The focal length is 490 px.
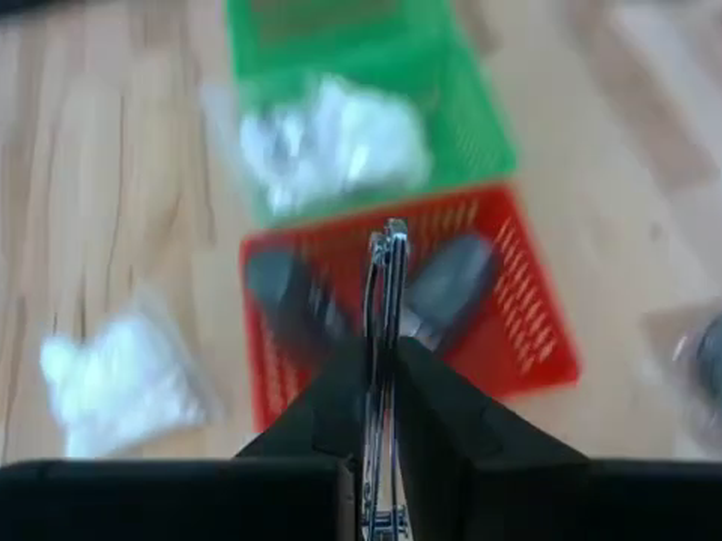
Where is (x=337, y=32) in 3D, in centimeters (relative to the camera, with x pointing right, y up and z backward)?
(-2.0, 20.0, -40.8)

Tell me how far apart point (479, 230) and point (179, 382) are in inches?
7.70

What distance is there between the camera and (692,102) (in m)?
0.344

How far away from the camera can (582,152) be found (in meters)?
0.337

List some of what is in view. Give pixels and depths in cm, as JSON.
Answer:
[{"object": "white crinkly sachet", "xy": [333, 139], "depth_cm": 29.1}]

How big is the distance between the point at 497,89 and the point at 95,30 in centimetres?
37.7

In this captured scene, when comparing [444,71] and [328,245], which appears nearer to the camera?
[328,245]

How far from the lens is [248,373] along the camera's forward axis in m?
0.296

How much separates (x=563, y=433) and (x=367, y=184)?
17.4 centimetres

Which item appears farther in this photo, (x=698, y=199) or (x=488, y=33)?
(x=488, y=33)

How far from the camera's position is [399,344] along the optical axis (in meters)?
0.100

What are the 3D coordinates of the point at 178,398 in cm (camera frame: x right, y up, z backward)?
(-10.5, -7.4, -27.3)

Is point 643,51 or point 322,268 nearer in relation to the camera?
point 322,268

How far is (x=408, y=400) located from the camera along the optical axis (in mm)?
81

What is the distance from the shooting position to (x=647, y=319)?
0.935ft

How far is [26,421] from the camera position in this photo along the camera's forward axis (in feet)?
0.975

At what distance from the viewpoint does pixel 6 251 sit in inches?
13.96

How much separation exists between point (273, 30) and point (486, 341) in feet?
0.994
